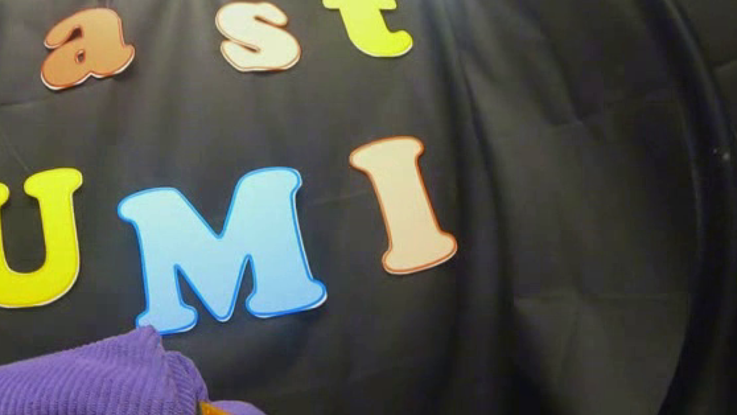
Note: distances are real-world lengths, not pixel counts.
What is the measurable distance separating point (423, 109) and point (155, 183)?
0.625 m

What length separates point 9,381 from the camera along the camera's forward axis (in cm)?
9.3

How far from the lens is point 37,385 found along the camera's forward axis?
0.095 m

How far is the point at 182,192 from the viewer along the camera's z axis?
2.454 feet

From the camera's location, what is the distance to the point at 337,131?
882mm

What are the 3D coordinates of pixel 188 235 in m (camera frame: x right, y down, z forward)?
(-0.331, 0.061, 0.728)

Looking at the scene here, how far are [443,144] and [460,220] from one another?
7.49 inches

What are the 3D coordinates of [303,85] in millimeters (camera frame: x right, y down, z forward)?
(-129, -302, 891)

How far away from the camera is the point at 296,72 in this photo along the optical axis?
89.6cm

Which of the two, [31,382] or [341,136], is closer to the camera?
[31,382]

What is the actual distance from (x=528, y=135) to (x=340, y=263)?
51.3 cm

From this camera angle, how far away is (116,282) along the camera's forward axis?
2.190 feet

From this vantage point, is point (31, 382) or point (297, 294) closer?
point (31, 382)

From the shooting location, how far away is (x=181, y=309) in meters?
0.693

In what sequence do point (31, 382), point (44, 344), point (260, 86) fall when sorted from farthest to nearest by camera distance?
point (260, 86) > point (44, 344) > point (31, 382)

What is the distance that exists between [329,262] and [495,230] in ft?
1.227

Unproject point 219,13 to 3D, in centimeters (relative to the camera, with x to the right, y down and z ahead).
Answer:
(-31.4, -53.5, 88.1)

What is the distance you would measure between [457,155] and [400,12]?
18.20 inches

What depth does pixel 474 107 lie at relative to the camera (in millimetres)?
969

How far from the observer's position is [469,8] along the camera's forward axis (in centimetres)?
99.7

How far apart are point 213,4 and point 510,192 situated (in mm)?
840

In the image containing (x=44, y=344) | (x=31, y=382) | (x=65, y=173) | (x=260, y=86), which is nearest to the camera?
(x=31, y=382)
